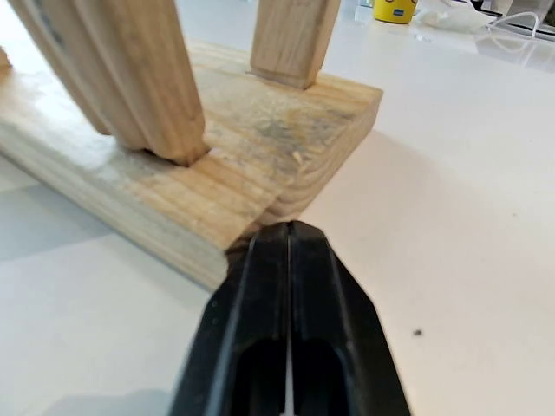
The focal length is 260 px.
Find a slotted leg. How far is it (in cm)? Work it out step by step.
Pixel: (293, 28)
Endpoints: (254, 34), (327, 45)
Size in pixels = √((327 - 254)² + (45 - 34)²) = 74 px
True size ≈ 4.4 cm
Distance from the camera = focal length · true size / size in pixels = 260 · 4.4 / 74 = 15.5 cm
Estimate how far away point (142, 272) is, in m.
0.10
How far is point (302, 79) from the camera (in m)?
0.16
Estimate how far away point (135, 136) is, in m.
0.09
